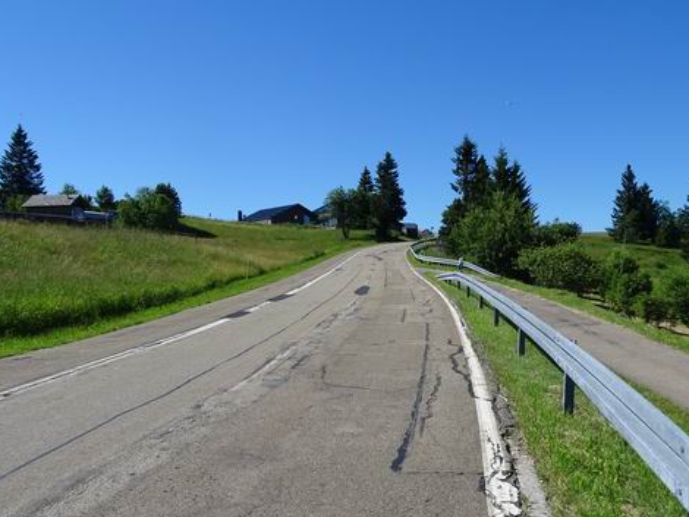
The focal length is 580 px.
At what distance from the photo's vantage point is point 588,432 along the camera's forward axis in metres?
5.53

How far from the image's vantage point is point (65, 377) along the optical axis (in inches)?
341

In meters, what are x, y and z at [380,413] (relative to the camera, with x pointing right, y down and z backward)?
(0.40, 1.73, -6.36)

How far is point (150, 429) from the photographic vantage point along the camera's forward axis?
19.4 feet

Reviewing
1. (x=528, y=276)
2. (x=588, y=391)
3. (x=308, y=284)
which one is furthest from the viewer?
(x=528, y=276)

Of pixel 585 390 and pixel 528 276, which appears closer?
pixel 585 390

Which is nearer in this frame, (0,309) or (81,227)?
(0,309)

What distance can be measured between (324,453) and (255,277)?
1154 inches

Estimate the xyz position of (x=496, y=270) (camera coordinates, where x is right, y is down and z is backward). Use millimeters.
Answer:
(9890, 773, -37313)

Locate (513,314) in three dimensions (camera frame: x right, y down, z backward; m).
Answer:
(2.96, 0.97, -9.96)

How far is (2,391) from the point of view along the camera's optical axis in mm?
7829

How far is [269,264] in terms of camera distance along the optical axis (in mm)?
41317

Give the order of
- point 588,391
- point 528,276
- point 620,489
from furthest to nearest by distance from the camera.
point 528,276 > point 588,391 > point 620,489

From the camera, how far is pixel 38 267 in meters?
20.1

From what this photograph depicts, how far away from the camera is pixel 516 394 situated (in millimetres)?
7085

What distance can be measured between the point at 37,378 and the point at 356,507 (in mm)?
6439

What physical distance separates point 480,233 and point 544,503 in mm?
35459

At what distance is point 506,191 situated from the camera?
50.6 meters

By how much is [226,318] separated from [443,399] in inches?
371

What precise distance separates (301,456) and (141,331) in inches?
387

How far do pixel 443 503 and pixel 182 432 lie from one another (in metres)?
2.89

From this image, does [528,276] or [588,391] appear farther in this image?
[528,276]

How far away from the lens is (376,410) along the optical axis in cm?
648
